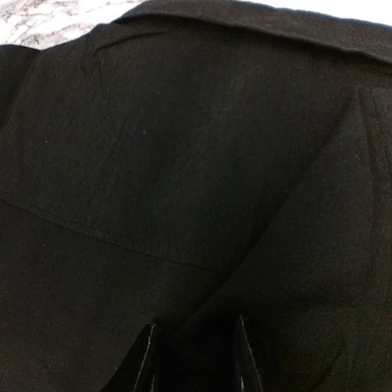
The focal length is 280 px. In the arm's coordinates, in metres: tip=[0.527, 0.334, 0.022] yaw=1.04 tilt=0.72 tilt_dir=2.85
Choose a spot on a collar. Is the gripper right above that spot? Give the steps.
Collar: pixel (286, 28)
Where the gripper would land: (192, 336)
Gap right in the picture ≈ 0.047 m
Gap up in the picture ≈ 0.126 m
Picture right, in the arm's axes = (cos(yaw), sin(yaw)) = (cos(1.04), sin(1.04)) = (0.506, 0.862)
Picture up, in the arm's axes = (-sin(yaw), cos(yaw)) = (-0.862, 0.506)
Move = gap right · picture right + gap up · picture up = 0.047 · (0.506, 0.862) + 0.126 · (-0.862, 0.506) = (-0.085, 0.104) m
Goal = tip + move = (0.527, 0.334) + (-0.085, 0.104) = (0.442, 0.438) m
Distance to move = √((-0.085)² + 0.104²) = 0.134 m
Lined up (within 0.02 m)? 0.134 ≥ 0.02, so no
